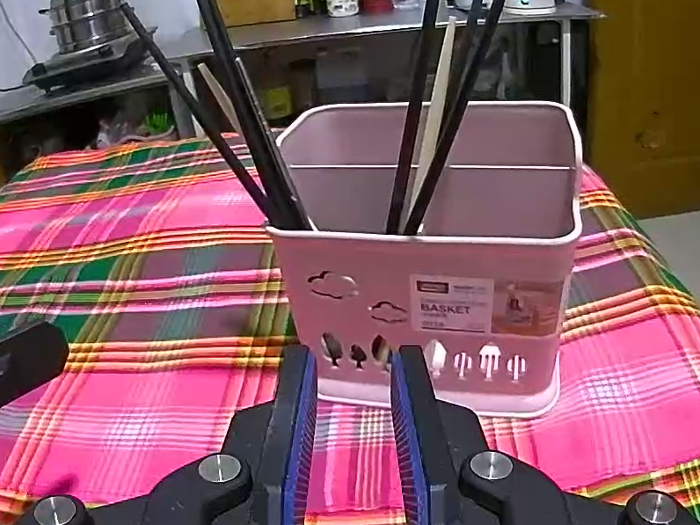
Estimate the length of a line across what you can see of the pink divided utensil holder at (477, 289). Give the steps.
Actual size ~ 13.6 cm
Edge pixels: (276, 254), (573, 259)
Size in pixels = sqrt((573 - 276)**2 + (259 - 254)**2) = 297 px
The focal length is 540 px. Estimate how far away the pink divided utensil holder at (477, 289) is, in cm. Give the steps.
Depth = focal length * actual size / size in pixels = 540 * 13.6 / 297 = 24.7 cm
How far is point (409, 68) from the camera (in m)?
1.670
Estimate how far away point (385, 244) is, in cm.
23.6
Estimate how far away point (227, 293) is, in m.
0.399
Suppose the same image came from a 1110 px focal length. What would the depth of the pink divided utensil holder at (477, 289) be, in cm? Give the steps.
Depth = focal length * actual size / size in pixels = 1110 * 13.6 / 297 = 50.8 cm
